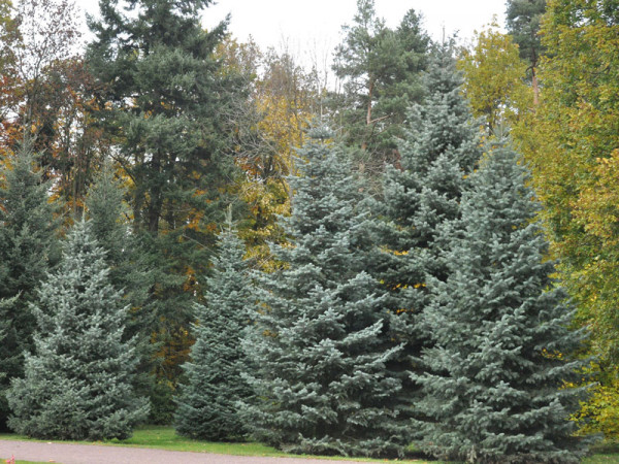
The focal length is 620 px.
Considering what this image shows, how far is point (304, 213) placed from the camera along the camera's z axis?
15.7m

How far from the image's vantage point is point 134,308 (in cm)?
2283

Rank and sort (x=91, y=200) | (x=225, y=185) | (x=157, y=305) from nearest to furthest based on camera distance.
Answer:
(x=91, y=200)
(x=157, y=305)
(x=225, y=185)

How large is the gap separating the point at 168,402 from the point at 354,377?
1446 cm

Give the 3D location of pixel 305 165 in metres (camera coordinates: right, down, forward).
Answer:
(-0.09, -1.73, 16.25)

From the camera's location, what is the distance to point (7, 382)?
62.7 feet

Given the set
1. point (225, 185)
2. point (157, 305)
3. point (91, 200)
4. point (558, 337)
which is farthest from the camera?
point (225, 185)

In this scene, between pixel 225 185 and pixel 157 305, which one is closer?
pixel 157 305

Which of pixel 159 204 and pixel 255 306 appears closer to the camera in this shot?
pixel 255 306

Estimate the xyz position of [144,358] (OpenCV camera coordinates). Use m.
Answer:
(-6.01, 4.61, 22.81)

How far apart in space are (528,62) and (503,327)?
27.2m

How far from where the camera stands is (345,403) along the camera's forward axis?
14.0 m

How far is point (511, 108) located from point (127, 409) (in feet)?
63.0

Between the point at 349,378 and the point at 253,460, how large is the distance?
2.78 m

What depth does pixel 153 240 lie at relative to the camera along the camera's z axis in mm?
27203

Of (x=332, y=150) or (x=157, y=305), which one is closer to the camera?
(x=332, y=150)

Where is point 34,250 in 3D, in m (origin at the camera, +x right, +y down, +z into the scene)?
(-8.90, 0.58, 20.23)

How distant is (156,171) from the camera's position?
28.3m

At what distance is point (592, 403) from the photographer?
16.3 meters

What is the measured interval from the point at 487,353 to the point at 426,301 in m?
3.09

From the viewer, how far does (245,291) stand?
791 inches

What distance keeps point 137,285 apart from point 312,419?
10738 mm

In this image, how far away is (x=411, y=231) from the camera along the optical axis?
53.2 feet
